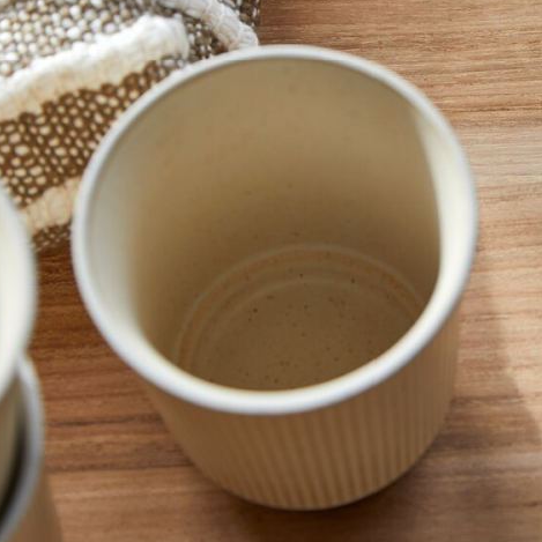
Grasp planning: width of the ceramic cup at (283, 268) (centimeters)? 8.4
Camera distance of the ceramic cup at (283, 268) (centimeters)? 51.5
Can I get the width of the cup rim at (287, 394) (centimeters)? 7.9
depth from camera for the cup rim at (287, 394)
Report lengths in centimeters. 44.9
